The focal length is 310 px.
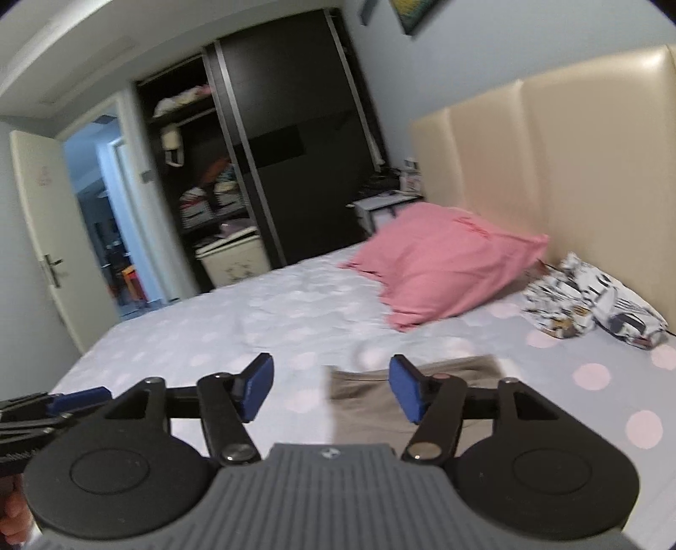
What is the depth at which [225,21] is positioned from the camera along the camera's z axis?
1.648m

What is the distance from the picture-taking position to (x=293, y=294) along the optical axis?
45.38 inches

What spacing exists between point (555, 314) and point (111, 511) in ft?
2.284

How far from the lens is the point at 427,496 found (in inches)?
1.70

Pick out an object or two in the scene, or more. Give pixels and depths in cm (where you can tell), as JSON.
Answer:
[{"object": "storage box", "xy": [237, 257], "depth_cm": 243.1}, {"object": "pink pillow", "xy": [444, 262], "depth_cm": 72.5}, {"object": "open door", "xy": [47, 228]}, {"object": "crumpled black-and-white patterned garment", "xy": [592, 304], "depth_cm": 48.2}]

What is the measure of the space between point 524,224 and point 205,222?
2.267 meters

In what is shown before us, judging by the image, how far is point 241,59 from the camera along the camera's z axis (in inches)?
73.07

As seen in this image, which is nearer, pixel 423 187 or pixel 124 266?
pixel 423 187

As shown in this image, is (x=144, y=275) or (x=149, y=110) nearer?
(x=149, y=110)

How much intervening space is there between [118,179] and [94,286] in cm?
150.0

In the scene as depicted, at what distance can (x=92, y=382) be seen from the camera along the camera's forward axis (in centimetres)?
88.7

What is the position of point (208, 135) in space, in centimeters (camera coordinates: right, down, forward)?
(-109.5, -129.9, 239.3)

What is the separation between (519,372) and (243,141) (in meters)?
2.236

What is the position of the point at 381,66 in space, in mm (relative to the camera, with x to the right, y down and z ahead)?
(293, -1355, 1625)

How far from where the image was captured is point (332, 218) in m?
2.312

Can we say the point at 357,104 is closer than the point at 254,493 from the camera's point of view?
No

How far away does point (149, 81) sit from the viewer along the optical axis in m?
1.835

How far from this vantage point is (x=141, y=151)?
76.36 inches
